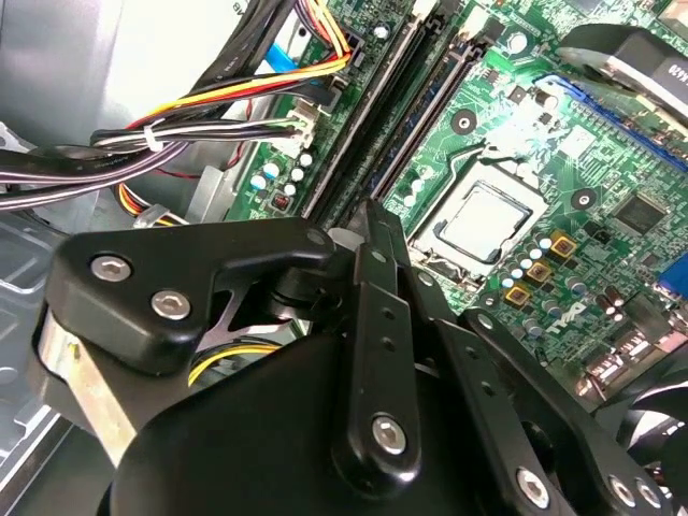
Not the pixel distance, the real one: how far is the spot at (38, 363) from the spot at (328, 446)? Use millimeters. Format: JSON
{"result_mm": 58}
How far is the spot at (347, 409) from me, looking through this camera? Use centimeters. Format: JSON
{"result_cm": 6.6}
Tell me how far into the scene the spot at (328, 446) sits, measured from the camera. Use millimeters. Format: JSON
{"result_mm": 67}
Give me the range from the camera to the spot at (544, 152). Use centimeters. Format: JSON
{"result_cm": 20.5}
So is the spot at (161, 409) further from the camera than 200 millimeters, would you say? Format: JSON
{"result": false}
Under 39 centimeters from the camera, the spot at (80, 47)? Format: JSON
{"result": true}
